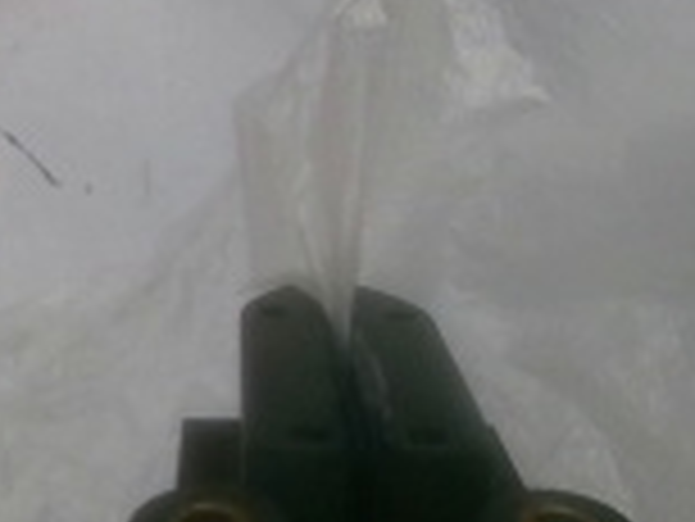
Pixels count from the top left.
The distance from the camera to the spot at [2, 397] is 15.7 centimetres.
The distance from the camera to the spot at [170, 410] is 15.5 centimetres.
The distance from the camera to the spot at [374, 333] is 10.1 centimetres.
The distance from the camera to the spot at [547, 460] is 13.9 centimetres.
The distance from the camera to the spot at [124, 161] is 19.5 centimetres.
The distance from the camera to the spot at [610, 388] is 15.0 centimetres.
